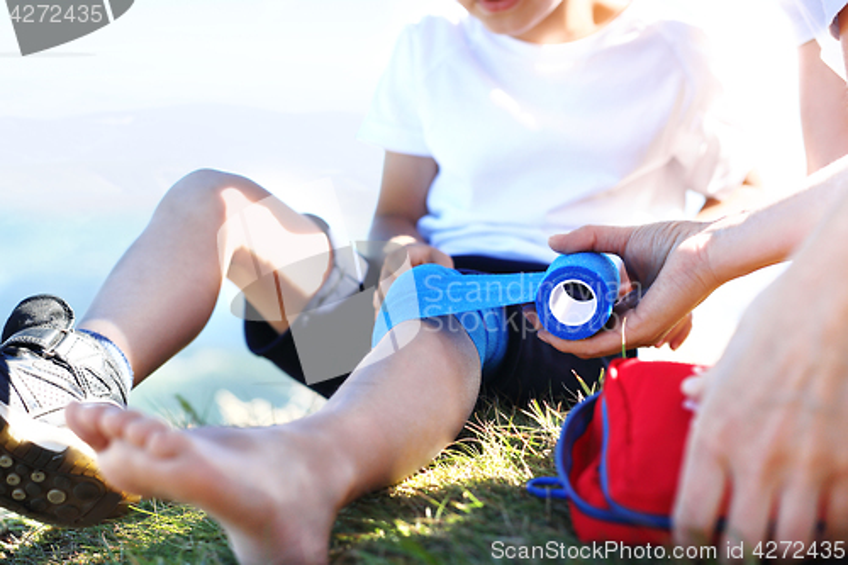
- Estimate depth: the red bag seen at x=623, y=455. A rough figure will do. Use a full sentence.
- In this image, the depth of the red bag seen at x=623, y=455 is roughly 531 millimeters.
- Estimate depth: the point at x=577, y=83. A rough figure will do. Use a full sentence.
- In this image, the depth of the point at x=577, y=83 is roughly 949 millimeters.
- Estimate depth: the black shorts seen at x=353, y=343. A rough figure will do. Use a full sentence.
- In this image, the depth of the black shorts seen at x=353, y=343 is roughly 910 millimeters.
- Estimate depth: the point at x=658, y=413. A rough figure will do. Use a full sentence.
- In this image, the depth of the point at x=658, y=413 is roughly 536 millimeters.
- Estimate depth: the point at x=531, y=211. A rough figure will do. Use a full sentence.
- In this image, the depth of the point at x=531, y=211 is roughly 930 millimeters.
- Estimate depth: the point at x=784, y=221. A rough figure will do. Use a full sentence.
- In this image, the depth of the point at x=784, y=221 is roughly 648 millimeters.
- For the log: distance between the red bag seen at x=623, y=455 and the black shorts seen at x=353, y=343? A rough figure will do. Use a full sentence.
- The direct distance between the red bag seen at x=623, y=455 and the black shorts seen at x=353, y=343 works out to 427 millimeters.
